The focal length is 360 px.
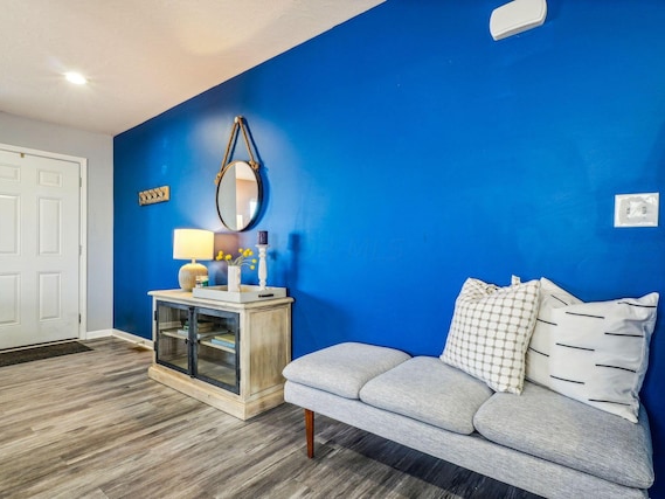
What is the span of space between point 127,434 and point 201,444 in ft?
1.59

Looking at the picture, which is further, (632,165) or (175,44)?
(175,44)

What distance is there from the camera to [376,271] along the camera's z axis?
227cm

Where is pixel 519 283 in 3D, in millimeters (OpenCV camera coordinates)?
(883, 160, 1711)

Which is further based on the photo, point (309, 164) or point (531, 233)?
point (309, 164)

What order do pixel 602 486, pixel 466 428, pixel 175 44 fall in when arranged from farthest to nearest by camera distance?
pixel 175 44, pixel 466 428, pixel 602 486

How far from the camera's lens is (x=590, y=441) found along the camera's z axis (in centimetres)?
114

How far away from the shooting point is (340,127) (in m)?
2.44

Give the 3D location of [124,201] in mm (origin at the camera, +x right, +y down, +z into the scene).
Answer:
(-2590, -597, 4471)

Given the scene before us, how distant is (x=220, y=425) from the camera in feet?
7.27

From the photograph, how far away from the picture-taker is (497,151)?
1.85m

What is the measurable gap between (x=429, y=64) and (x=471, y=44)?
0.77ft

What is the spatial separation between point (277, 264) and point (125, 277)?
266cm

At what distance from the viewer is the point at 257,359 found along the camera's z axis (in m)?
2.43

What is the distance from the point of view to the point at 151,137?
13.3 feet

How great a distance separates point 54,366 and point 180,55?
3005 millimetres

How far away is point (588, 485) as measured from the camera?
3.70 ft

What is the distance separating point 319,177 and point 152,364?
7.55 ft

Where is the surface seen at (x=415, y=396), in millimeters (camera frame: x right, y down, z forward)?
(341, 605, 1487)

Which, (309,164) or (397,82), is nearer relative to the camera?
(397,82)

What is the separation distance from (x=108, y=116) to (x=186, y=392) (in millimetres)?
3139

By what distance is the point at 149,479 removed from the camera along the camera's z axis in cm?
169

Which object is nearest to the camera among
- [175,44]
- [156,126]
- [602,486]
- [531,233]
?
[602,486]
